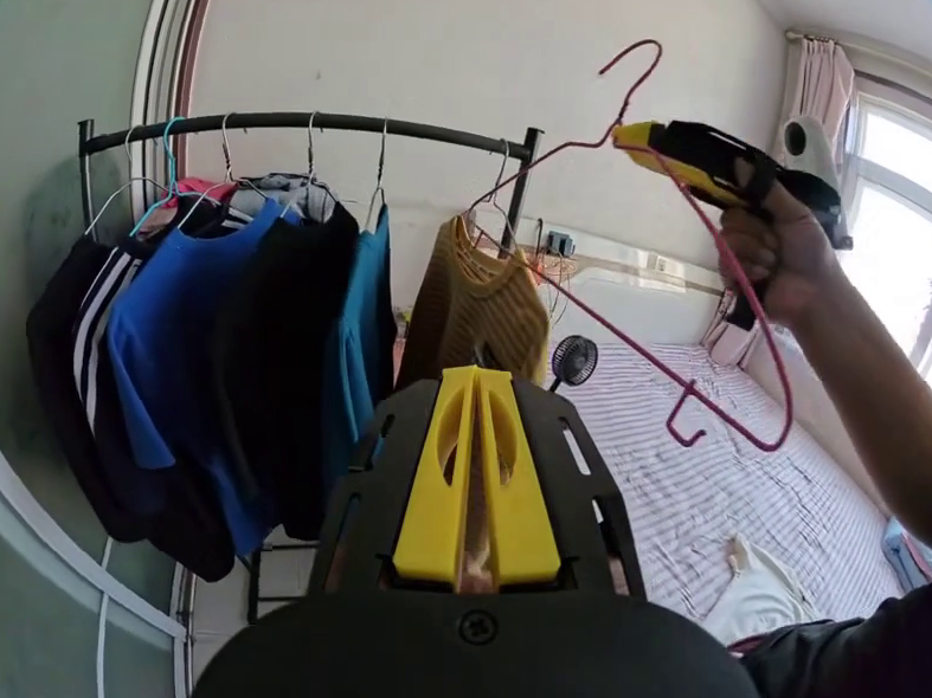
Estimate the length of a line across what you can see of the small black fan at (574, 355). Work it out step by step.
Physical size ~ 14.8 cm
Edges: (572, 385), (577, 335)
Size in the image = sqrt((577 - 572)**2 + (385 - 335)**2) = 50 px
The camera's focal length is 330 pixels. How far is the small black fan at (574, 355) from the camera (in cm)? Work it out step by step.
Distance from the camera = focal length * physical size / size in the image = 330 * 14.8 / 50 = 97.7 cm
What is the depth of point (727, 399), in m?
1.31
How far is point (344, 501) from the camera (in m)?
0.07
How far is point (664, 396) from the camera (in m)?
1.22
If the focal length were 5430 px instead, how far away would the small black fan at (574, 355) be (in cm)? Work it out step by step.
Distance from the camera = focal length * physical size / size in the image = 5430 * 14.8 / 50 = 1607.3 cm
